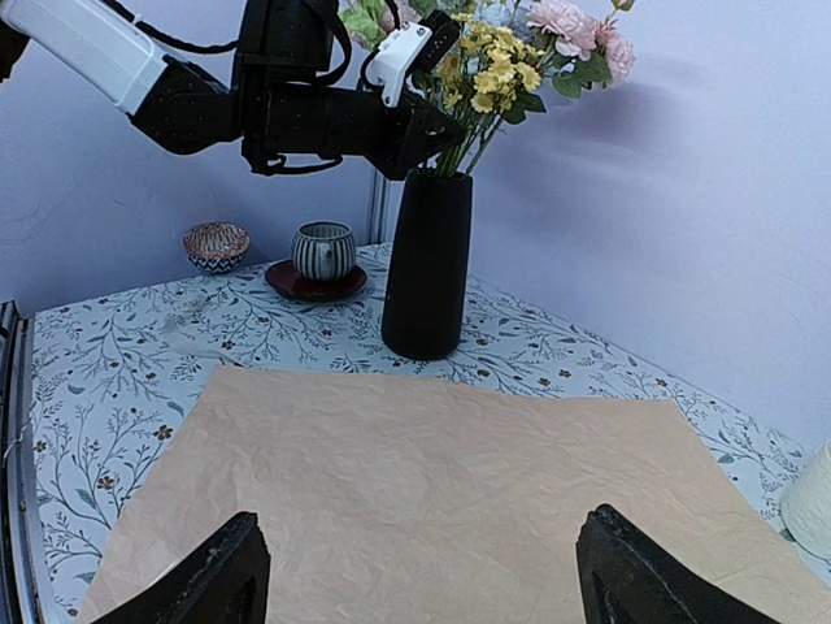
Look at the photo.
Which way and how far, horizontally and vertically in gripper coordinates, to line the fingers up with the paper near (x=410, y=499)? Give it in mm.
Left 5mm; down 188mm
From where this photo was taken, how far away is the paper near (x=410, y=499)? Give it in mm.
327mm
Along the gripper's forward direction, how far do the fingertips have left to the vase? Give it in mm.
388mm
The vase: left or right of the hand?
Right
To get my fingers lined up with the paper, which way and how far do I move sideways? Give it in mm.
Left 5mm
